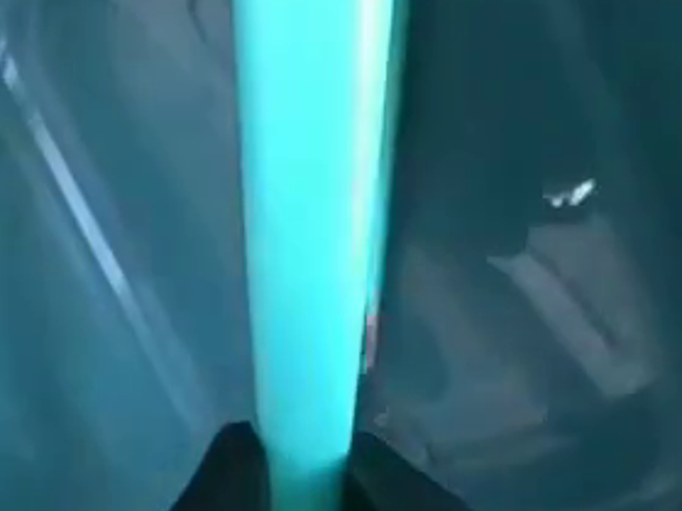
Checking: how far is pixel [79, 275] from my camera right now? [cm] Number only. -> 19.2
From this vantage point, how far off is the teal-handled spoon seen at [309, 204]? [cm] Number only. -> 7.7
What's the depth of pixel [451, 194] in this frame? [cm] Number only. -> 17.5
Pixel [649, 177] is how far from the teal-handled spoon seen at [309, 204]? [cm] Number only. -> 11.2
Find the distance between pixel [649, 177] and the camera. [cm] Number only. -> 16.8
